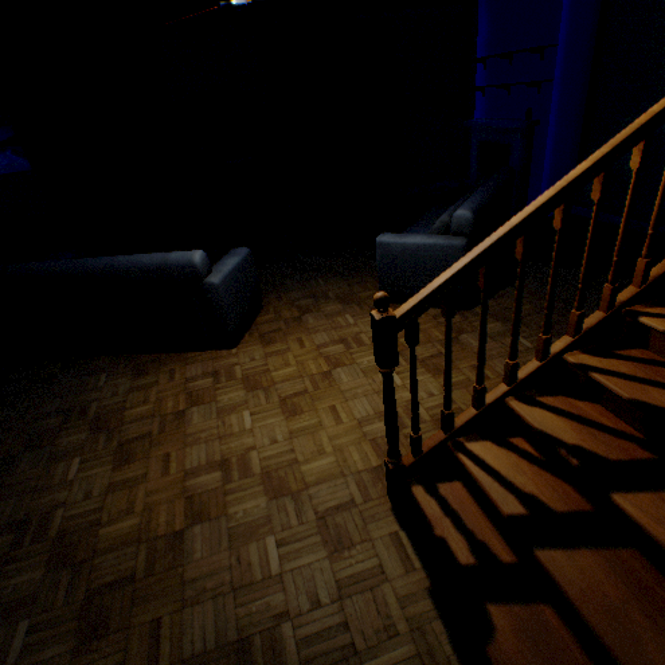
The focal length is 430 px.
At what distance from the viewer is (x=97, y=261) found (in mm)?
4142

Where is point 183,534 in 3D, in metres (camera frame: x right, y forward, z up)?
(-0.87, 2.47, -1.18)

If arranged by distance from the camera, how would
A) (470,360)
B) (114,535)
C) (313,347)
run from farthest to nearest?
(313,347) > (470,360) > (114,535)

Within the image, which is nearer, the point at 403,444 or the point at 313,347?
the point at 403,444

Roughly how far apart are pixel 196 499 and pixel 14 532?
3.68 ft

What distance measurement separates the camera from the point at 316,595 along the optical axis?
6.64 feet

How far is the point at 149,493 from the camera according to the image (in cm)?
280

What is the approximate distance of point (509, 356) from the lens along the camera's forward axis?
2210mm

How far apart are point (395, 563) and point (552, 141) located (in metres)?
6.65

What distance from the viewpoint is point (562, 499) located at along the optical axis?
189 cm

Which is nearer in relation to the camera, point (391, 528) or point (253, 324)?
point (391, 528)

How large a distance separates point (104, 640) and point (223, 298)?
2769mm

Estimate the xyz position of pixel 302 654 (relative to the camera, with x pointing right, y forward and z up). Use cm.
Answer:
(-13, 180, -142)

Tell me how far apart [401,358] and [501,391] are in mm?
1580

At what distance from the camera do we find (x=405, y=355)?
3866 millimetres

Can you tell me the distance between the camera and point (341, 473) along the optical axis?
2709 millimetres

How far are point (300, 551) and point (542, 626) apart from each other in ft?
3.96

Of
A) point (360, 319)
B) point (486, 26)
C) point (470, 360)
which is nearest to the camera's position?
point (470, 360)

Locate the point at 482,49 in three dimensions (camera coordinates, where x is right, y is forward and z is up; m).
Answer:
(2.54, 7.46, 4.71)

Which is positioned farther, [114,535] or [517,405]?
[114,535]

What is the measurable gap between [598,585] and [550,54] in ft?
22.7

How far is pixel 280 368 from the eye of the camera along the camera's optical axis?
395 cm

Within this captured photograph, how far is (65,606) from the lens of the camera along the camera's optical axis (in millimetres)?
2176
